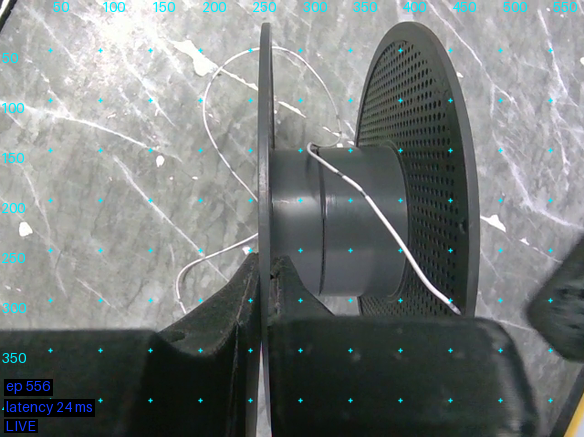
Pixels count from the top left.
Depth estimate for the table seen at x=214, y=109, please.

Roughly 0.30 m from the viewpoint.

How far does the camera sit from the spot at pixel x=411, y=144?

The spot at pixel x=411, y=144 sits about 0.16 m away.

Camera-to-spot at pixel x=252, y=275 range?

Somewhere near 0.12 m.

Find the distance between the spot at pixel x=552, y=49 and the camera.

Its depth is about 0.37 m.

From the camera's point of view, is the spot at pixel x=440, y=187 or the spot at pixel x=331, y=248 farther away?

The spot at pixel x=331, y=248 is more distant.

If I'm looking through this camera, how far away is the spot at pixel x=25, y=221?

The spot at pixel x=25, y=221 sits about 0.28 m away.

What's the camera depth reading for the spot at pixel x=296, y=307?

0.09 m or so.

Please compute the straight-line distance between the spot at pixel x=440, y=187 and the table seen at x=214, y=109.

roughly 0.21 m

